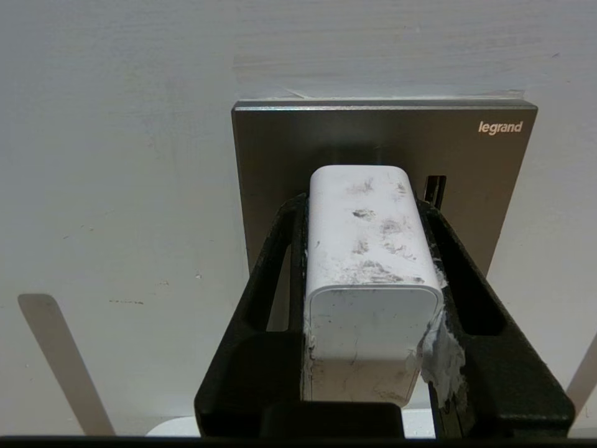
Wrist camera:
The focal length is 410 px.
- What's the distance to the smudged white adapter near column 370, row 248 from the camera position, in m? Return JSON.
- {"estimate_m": 0.090}
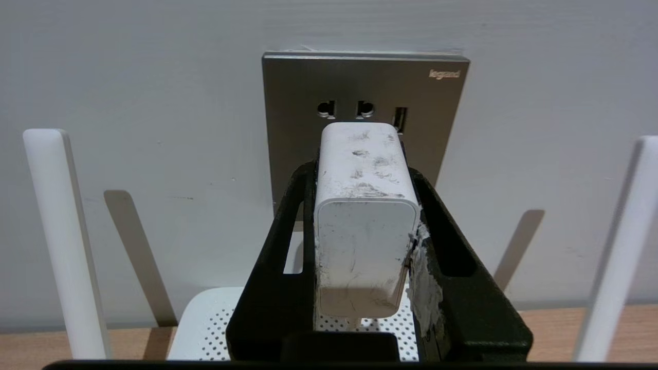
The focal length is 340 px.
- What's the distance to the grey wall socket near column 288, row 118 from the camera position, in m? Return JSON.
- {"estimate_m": 0.151}
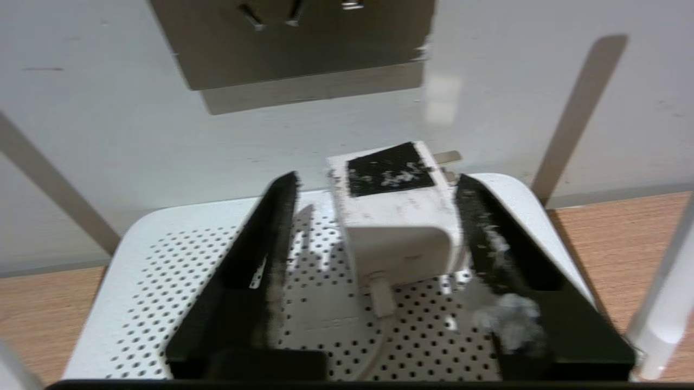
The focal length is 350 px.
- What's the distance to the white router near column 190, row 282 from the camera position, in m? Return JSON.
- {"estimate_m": 0.167}
